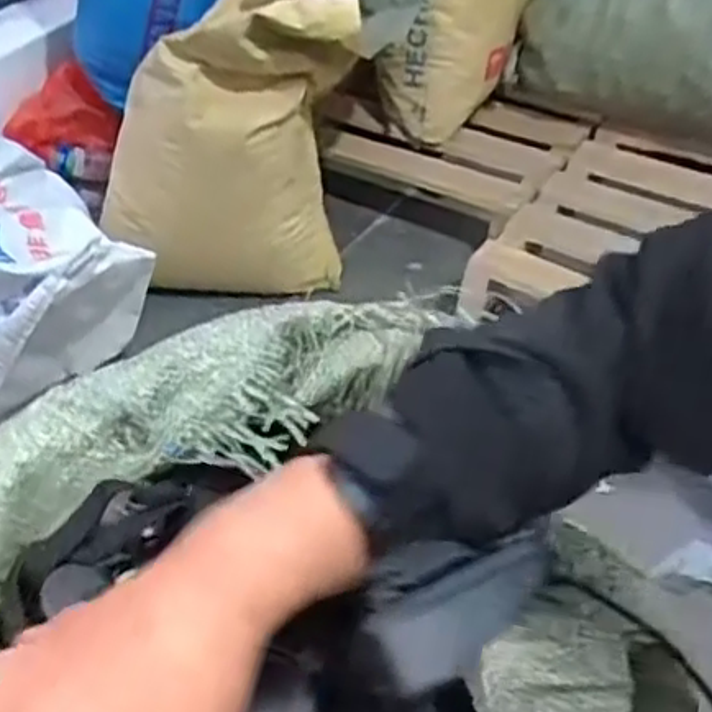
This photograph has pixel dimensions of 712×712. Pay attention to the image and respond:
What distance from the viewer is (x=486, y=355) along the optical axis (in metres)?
0.315

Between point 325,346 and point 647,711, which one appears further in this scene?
point 325,346

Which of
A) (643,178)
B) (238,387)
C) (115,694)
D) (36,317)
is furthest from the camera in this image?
(643,178)

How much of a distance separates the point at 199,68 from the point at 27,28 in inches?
29.81

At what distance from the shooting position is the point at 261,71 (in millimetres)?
1427

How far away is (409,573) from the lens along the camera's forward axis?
30.7 centimetres

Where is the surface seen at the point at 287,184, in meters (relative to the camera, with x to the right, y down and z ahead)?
(-0.116, -0.286, 1.566)

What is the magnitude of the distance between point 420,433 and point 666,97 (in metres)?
1.530

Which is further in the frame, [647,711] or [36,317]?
[36,317]

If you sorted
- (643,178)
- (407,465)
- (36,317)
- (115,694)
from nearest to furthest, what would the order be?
1. (115,694)
2. (407,465)
3. (36,317)
4. (643,178)

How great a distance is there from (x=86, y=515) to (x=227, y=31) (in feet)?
3.756

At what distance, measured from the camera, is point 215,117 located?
139.4 centimetres

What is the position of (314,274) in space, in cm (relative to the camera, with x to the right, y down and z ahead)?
(-7.8, -14.5, 168.0)

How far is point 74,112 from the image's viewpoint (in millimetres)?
1832

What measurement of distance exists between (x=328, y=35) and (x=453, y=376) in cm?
111.4

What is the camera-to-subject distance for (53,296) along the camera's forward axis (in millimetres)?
1226

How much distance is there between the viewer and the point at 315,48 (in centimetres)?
135.7

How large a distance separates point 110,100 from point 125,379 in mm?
1568

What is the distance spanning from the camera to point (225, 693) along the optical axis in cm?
26.8

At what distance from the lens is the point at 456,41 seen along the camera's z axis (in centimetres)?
171.2

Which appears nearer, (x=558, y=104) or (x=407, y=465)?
(x=407, y=465)

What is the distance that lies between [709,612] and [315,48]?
0.924 metres

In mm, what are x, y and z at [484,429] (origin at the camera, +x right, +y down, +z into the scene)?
(40, 23, 299)
